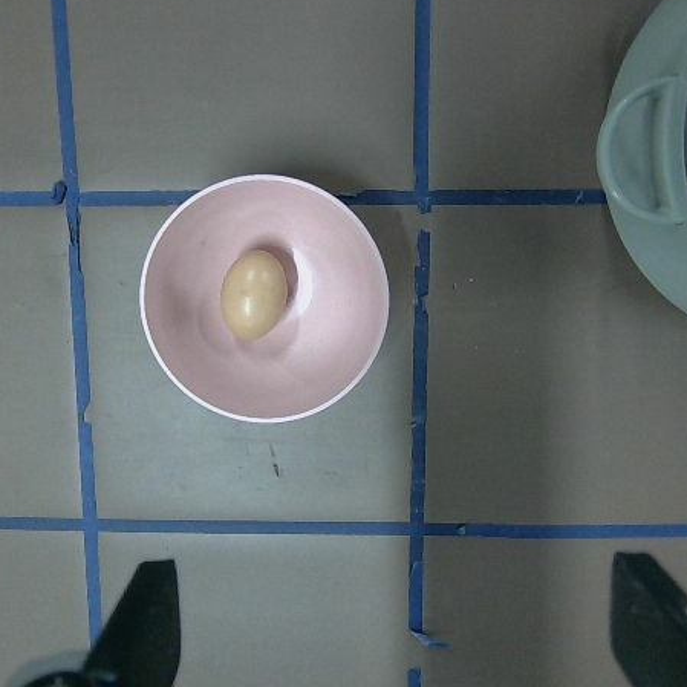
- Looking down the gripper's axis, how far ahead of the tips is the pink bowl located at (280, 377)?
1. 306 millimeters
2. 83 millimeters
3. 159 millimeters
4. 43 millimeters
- 1
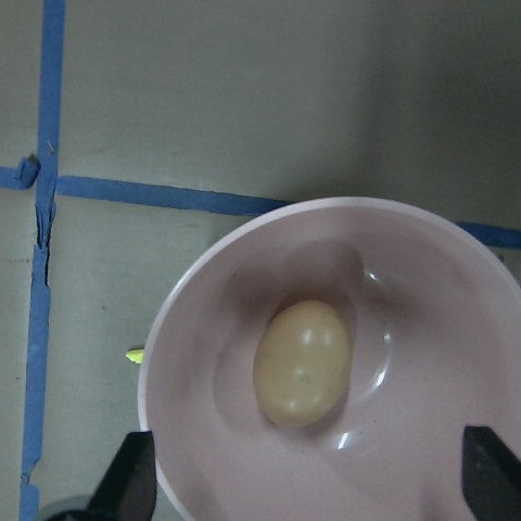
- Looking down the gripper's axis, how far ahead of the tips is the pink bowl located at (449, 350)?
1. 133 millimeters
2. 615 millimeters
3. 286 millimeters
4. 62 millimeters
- 4
